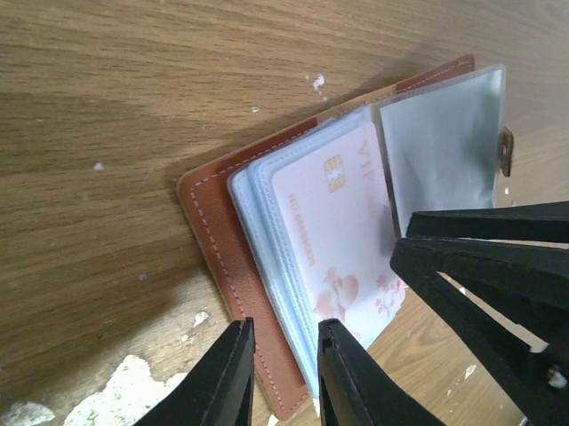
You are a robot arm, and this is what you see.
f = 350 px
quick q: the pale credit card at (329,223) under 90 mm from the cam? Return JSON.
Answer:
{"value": false}
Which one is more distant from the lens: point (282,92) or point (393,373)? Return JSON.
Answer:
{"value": "point (393,373)"}
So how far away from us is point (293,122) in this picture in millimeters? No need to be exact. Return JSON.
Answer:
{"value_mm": 124}
